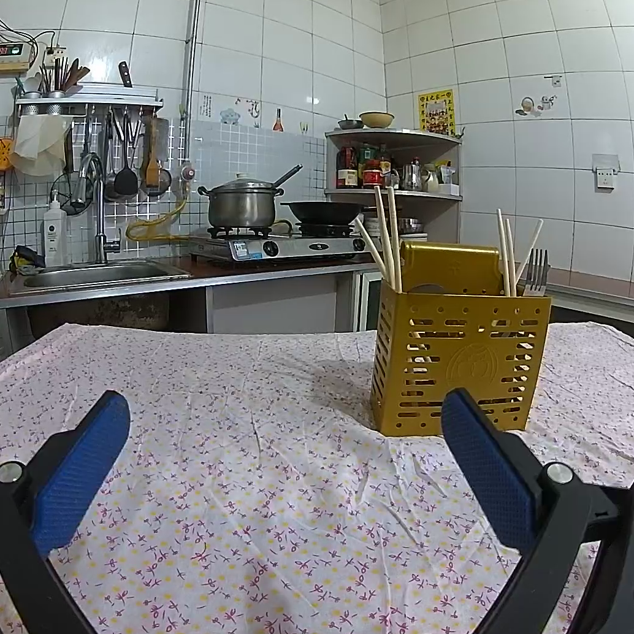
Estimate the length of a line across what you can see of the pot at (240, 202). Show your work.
Physical size ≈ 18.0 cm
Edge pixels: (250, 179), (260, 228)
Size in the image = sqrt((260 - 250)^2 + (228 - 179)^2) = 50 px
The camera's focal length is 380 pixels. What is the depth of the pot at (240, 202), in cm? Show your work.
Depth = focal length * physical size / size in the image = 380 * 18.0 / 50 = 136.8 cm
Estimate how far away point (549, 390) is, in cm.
36.3
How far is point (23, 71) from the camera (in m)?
1.033
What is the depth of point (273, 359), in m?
0.477
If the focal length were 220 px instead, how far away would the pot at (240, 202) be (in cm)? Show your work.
Depth = focal length * physical size / size in the image = 220 * 18.0 / 50 = 79.2 cm
